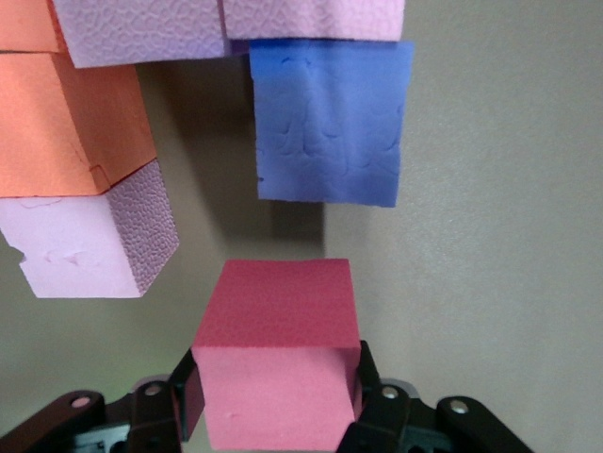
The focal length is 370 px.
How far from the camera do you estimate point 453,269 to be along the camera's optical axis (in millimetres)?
228

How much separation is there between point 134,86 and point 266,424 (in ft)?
0.579

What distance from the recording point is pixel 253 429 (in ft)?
0.470

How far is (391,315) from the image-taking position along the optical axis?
251 millimetres

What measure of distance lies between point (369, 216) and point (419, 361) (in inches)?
4.94

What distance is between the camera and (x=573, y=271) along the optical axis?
219 millimetres

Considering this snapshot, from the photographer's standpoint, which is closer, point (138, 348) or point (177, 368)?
point (177, 368)

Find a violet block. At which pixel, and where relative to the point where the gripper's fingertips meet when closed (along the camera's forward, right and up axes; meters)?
[330, 123], offset (-0.025, 0.020, 0.103)

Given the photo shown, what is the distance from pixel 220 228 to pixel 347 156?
11.8cm

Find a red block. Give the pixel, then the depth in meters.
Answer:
(278, 359), 0.126 meters

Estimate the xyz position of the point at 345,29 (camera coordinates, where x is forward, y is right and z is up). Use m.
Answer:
(0.120, 0.014, 0.066)

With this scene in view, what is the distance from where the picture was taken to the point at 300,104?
0.137m

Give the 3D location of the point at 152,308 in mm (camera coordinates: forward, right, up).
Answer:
(275, -115, -59)

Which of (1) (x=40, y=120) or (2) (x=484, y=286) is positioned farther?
(2) (x=484, y=286)

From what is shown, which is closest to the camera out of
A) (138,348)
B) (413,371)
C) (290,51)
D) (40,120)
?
(290,51)

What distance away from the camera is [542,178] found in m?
0.195

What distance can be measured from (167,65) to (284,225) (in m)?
0.109

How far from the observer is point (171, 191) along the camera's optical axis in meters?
0.225

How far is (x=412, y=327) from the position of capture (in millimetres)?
254
